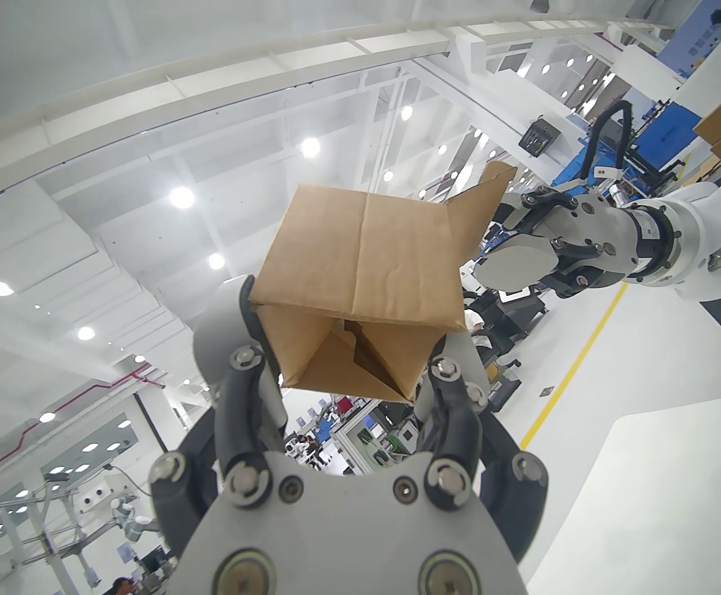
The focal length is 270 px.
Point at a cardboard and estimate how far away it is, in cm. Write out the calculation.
Position in the image: (356, 292)
Edge pixels: (276, 236), (462, 296)
Apparent size = √((462 − 276)² + (296 − 236)²) = 195 px
Real size ≈ 8.4 cm
Distance = focal length × real size ÷ apparent size = 270 × 8.4 ÷ 195 = 11.6 cm
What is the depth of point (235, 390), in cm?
8.1
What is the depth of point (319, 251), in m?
0.117
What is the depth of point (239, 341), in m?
0.092
